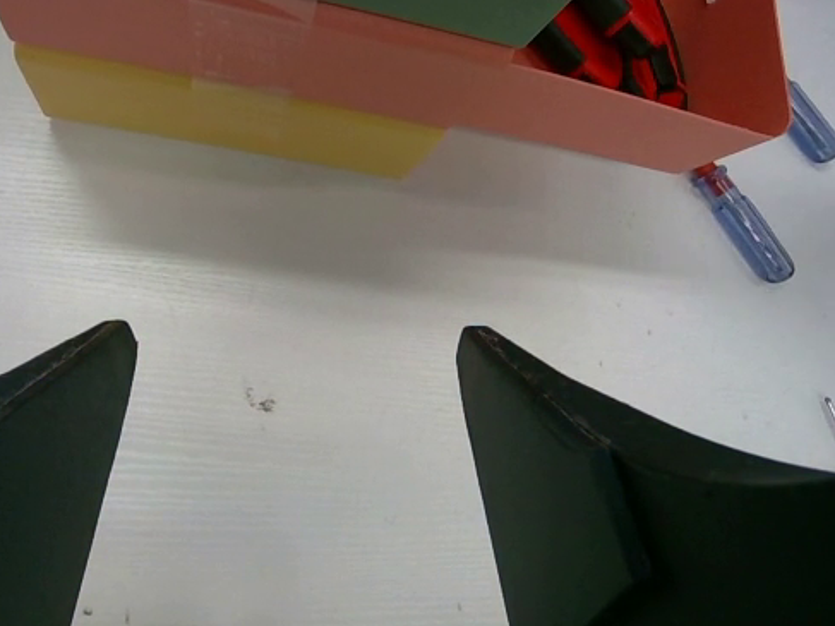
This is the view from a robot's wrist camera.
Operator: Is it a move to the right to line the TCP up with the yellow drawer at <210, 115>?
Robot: No
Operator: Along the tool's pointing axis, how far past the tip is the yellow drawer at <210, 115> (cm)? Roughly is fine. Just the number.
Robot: 18
